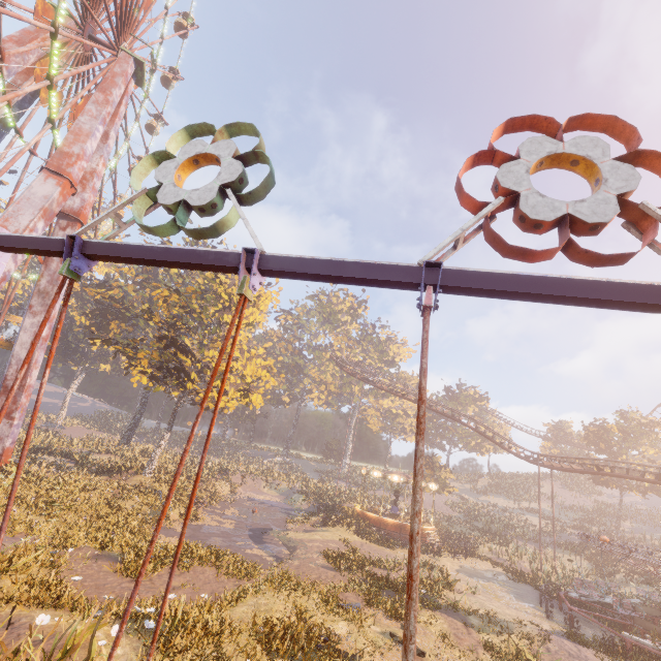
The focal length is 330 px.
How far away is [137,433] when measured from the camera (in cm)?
6544

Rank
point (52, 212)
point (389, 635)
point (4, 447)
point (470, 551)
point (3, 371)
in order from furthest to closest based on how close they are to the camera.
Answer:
1. point (3, 371)
2. point (470, 551)
3. point (4, 447)
4. point (52, 212)
5. point (389, 635)

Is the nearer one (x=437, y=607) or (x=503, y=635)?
(x=503, y=635)

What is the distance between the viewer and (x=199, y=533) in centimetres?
1942

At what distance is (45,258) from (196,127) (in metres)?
23.8

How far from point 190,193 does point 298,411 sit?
75294mm

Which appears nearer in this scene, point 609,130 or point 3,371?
point 609,130

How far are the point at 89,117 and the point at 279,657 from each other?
26.2 meters

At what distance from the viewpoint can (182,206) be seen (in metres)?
2.43

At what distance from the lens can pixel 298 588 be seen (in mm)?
11797

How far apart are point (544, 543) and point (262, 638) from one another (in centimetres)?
3960

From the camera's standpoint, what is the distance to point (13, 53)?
1666 cm

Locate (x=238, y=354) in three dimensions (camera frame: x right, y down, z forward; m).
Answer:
(-7.59, 1.99, 27.12)

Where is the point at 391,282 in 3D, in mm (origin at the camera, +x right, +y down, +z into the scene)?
(354, -276, 1901)

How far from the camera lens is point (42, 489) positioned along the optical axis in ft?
59.5

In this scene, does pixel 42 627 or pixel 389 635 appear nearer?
pixel 42 627

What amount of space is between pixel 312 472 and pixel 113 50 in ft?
213

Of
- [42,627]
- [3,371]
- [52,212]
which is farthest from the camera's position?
[3,371]

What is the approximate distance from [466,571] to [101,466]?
2909 centimetres

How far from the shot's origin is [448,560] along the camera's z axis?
25062 millimetres

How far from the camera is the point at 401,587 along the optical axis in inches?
609

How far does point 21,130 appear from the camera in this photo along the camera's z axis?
19.4 metres

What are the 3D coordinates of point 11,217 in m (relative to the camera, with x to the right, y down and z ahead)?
(-13.96, -4.95, 14.48)
